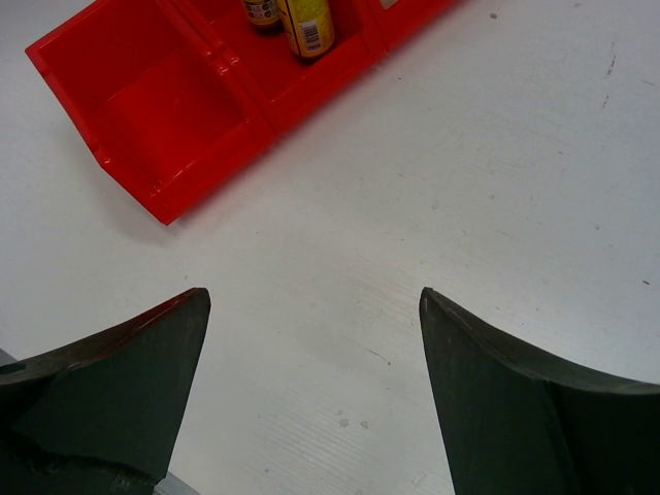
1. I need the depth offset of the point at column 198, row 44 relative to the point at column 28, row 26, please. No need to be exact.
Approximately -138 mm.
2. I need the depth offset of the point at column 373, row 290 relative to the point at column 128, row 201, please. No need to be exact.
Approximately -51 mm.
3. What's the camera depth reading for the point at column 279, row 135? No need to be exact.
Approximately 344 mm.
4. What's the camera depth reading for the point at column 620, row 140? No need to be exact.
Approximately 328 mm.
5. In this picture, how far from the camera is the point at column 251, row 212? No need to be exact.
Approximately 356 mm.
